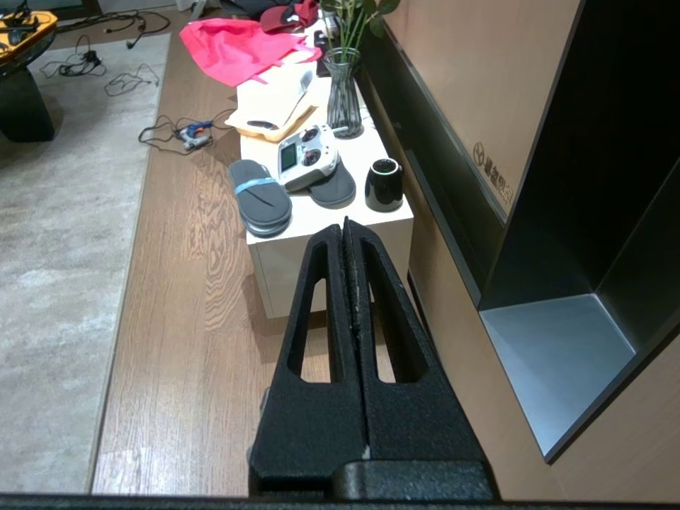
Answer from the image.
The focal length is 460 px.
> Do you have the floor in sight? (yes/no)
Yes.
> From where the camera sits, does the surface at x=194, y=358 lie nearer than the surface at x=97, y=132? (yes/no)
Yes.
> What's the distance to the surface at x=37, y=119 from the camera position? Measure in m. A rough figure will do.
1.9 m.
